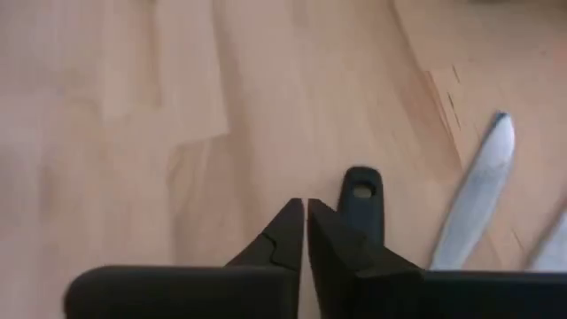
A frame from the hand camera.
Is the dark handle still farther away than 5 inches along the line the tool tip is pointing? Return JSON. -> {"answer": false}
Compute the distance along the gripper's forward axis from the finger tips to the knife at pixel (477, 196). I need it in inches. Return JSON. -> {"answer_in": 2.2}
Does the knife at pixel (477, 196) lie on the left-hand or right-hand side of the gripper? Return JSON. -> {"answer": "right"}
Is the closest approach of the TCP's axis to the dark handle within 0.8 inches? Return JSON. -> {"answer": false}
